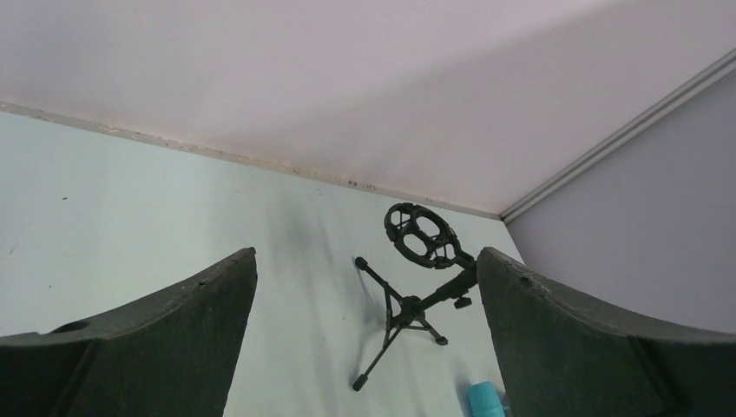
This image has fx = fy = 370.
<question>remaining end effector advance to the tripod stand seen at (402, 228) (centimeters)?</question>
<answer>approximately 17.8 cm</answer>
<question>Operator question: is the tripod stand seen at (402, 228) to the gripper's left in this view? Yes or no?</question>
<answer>no</answer>
